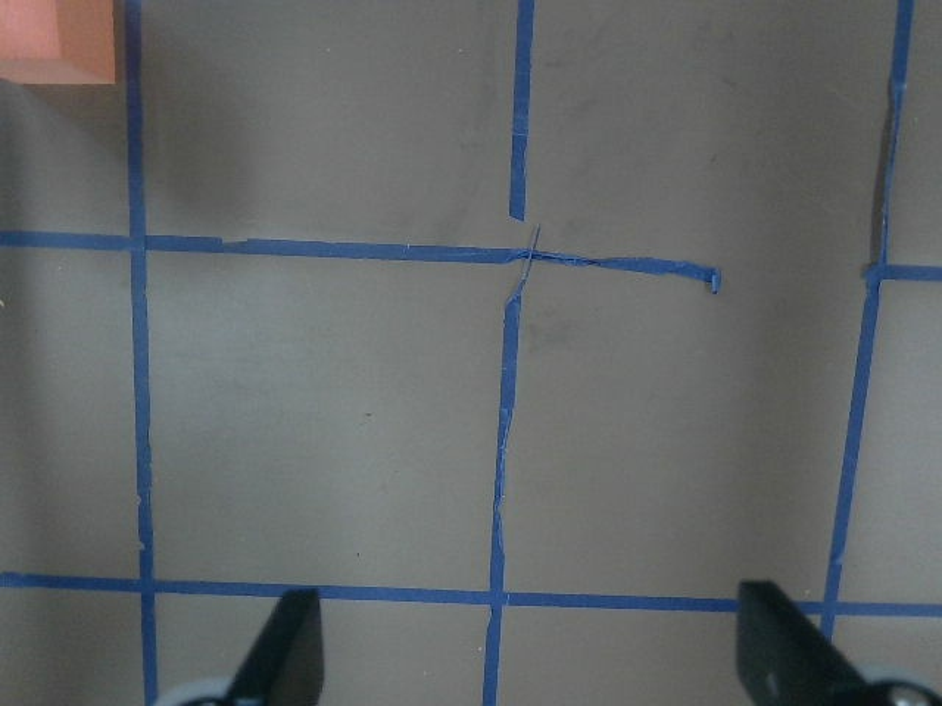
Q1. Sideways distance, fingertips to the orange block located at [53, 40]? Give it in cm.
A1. left 23.9

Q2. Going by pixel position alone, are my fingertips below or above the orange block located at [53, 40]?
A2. below

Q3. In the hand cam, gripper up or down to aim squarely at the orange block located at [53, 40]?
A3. up

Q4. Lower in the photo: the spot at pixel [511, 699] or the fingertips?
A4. the spot at pixel [511, 699]

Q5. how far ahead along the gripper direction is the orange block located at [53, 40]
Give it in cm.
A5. 22.3

